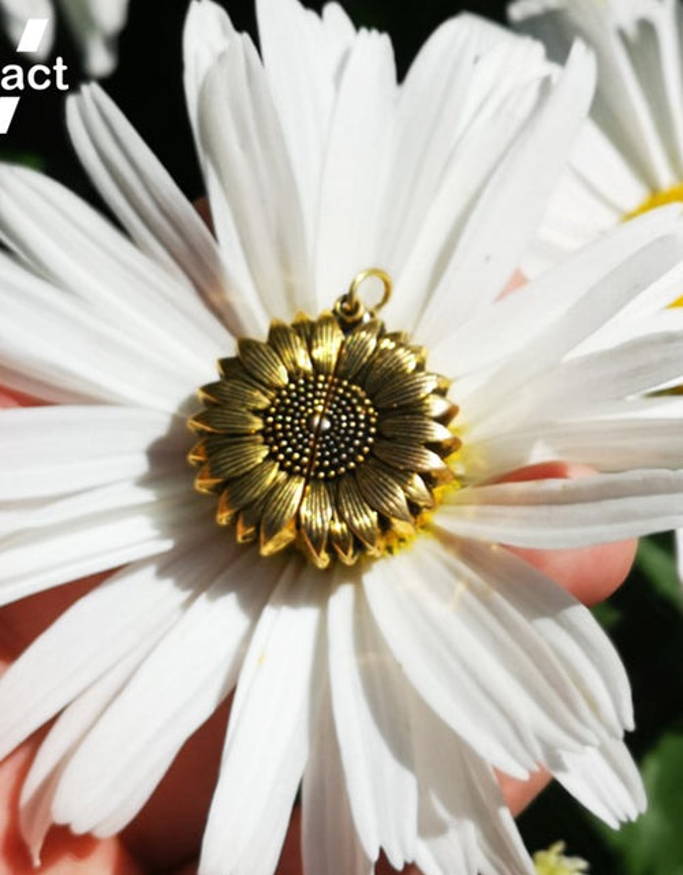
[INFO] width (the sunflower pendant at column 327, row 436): 0.9 inches
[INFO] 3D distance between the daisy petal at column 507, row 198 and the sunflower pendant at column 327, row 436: 1.1 inches
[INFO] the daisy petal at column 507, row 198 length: 1.2 inches
